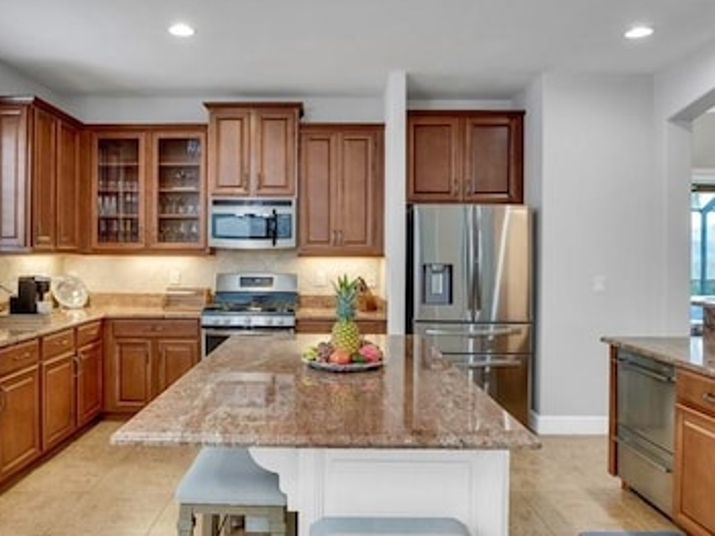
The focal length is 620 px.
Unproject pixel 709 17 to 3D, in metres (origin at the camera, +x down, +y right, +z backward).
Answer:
(-1.41, 1.96, -3.64)

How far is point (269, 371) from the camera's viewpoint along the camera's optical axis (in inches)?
96.7

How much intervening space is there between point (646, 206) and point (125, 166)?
417 cm

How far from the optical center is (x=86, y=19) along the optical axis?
137 inches

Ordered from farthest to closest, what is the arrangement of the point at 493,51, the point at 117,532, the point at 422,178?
the point at 422,178 > the point at 493,51 > the point at 117,532

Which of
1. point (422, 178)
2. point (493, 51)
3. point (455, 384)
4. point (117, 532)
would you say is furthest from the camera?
point (422, 178)

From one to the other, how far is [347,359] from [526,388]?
2766 millimetres

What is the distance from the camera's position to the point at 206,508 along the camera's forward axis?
6.45 ft

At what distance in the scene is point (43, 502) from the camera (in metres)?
3.31

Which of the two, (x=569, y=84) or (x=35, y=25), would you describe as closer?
(x=35, y=25)

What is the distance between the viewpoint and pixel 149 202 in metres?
5.13

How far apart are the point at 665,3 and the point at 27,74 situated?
14.1ft

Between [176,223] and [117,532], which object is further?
[176,223]

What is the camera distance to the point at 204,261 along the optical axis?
543 cm

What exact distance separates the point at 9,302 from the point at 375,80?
3.22m

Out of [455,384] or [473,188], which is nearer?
[455,384]

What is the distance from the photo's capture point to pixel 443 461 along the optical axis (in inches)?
71.2

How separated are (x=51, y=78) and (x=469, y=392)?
4.18 meters

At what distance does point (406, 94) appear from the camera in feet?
16.8

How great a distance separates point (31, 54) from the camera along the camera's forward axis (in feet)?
13.4

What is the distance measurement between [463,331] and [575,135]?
1.69 meters

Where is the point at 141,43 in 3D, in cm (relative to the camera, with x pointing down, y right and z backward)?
(-145, -140, -391)

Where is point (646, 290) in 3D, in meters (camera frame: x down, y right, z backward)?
(0.17, 2.15, -4.86)
